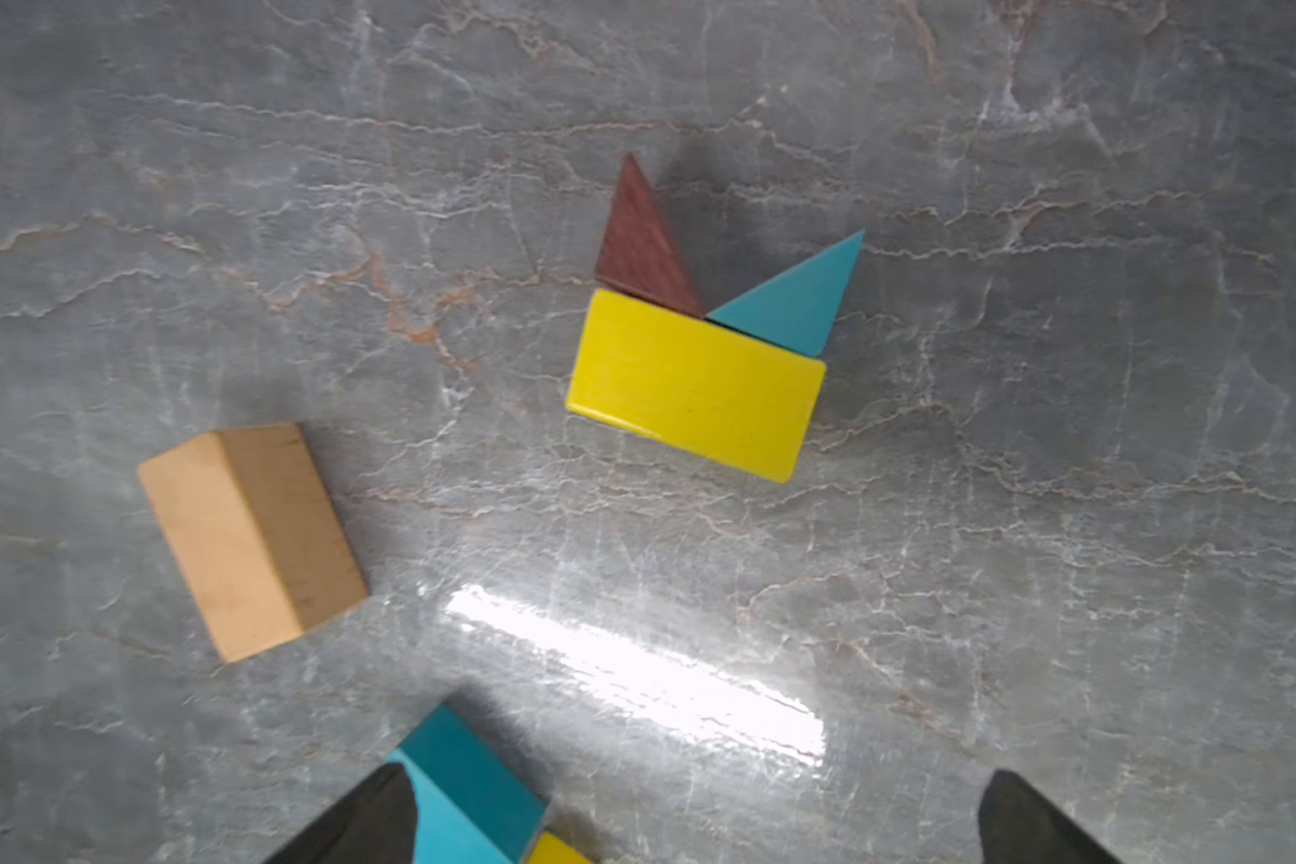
Quick question, how long is the yellow brick at pixel (672, 378)? 0.059 m.
please estimate depth for the yellow brick at pixel (672, 378) 0.138 m.
